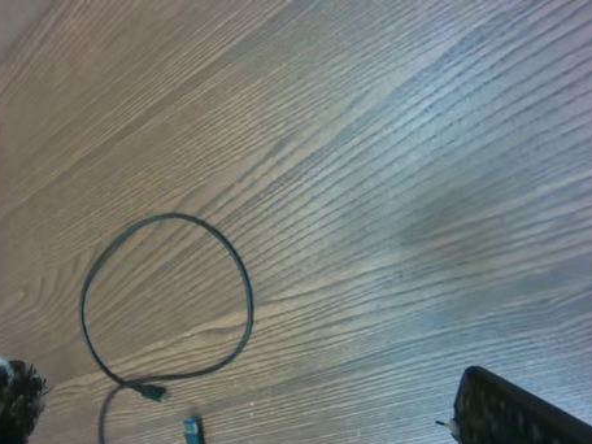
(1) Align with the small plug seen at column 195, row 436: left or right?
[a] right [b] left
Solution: b
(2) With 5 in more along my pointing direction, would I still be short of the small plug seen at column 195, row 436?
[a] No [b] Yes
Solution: b
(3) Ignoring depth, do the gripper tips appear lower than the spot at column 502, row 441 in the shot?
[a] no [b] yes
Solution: a
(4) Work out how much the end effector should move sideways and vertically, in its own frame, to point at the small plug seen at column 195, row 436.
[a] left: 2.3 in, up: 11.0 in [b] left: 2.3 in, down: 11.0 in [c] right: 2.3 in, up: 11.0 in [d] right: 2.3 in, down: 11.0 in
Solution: b
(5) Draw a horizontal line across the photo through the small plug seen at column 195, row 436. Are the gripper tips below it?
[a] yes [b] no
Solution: b
